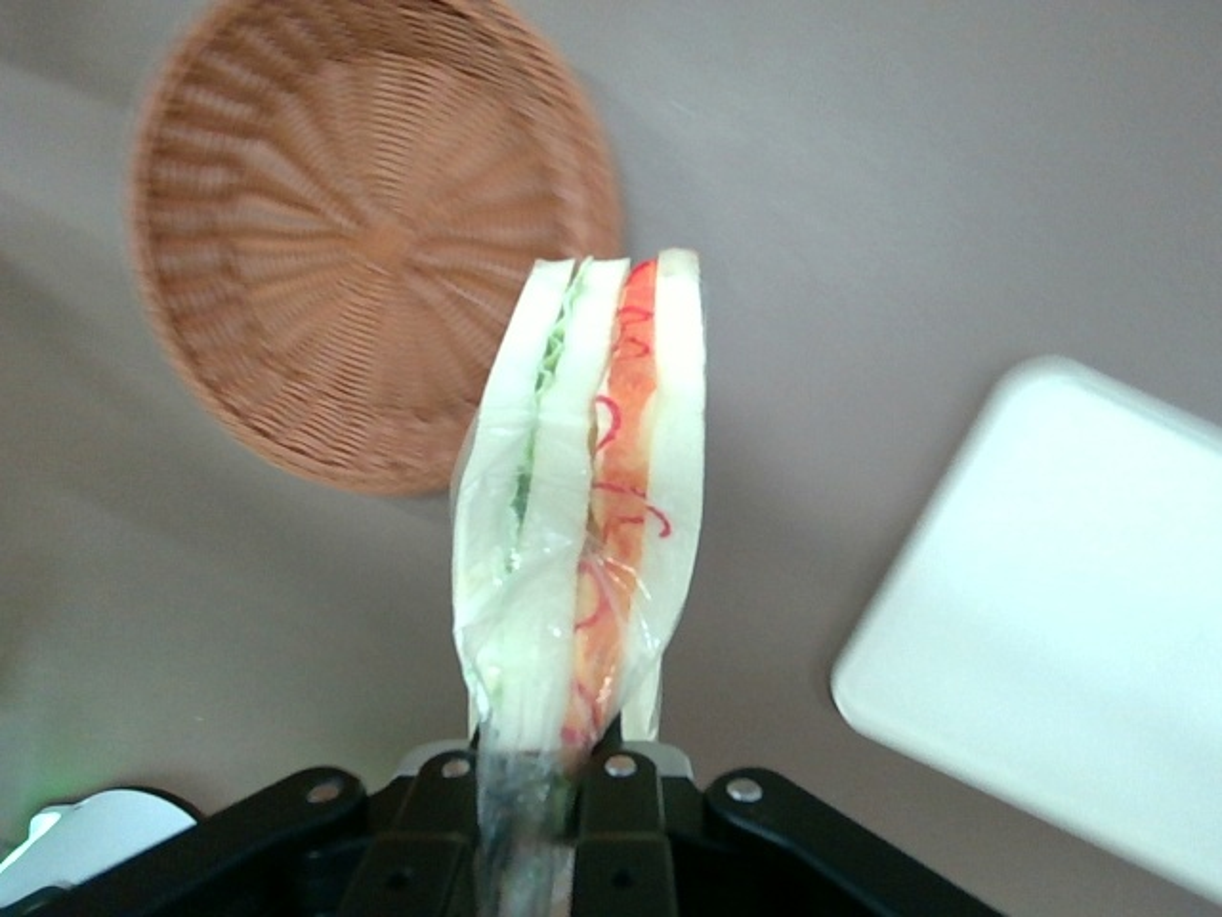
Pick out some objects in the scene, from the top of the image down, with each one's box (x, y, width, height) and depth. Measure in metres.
1. brown wicker basket: [132, 0, 489, 493]; 0.454 m
2. white cutting board: [832, 359, 390, 543]; 0.475 m

